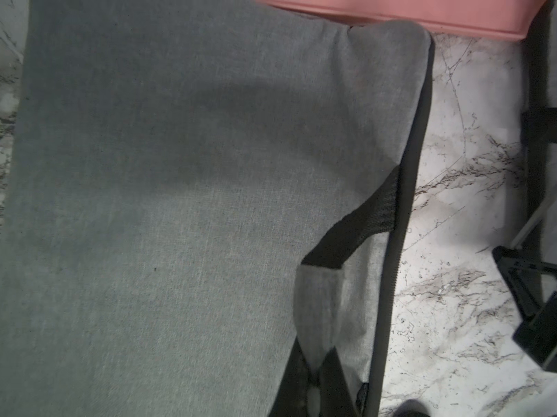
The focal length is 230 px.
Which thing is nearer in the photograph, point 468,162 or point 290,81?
point 290,81

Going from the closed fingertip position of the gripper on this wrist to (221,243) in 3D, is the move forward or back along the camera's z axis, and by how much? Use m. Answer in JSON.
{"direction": "forward", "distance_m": 0.085}

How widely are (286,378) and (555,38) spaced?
0.34m

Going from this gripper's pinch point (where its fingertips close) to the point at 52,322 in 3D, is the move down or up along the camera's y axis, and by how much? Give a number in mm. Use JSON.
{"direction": "down", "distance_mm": 25}

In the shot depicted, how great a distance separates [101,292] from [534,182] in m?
0.40

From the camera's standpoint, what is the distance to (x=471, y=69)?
21.9 cm

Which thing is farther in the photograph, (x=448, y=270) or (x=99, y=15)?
(x=448, y=270)

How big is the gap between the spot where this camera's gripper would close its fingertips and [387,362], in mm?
225

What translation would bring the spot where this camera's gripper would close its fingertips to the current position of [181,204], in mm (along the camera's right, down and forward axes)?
(-80, -54, 86)

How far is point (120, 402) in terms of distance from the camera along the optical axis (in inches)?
7.49

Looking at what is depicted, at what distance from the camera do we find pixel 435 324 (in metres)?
0.25

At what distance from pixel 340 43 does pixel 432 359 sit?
329 mm

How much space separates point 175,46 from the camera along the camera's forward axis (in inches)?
7.05

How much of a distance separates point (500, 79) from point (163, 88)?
1.056ft

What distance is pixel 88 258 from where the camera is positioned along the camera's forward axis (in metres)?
0.18

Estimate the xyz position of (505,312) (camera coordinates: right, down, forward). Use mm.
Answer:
(279, 120, 255)

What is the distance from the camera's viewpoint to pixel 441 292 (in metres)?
0.25

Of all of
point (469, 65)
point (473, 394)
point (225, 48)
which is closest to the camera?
point (225, 48)

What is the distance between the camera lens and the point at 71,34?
0.588ft

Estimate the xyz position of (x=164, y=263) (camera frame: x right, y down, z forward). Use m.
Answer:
(-0.081, 0.037, 0.180)

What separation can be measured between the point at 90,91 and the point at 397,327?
13.42 inches

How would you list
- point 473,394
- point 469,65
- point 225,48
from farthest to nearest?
point 473,394, point 469,65, point 225,48

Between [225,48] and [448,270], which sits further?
[448,270]

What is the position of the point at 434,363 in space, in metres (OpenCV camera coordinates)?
(0.186, 0.174, 0.257)

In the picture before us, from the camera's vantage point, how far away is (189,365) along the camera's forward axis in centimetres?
18.6

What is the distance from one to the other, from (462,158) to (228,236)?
0.25 m

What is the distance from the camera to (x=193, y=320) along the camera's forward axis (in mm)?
183
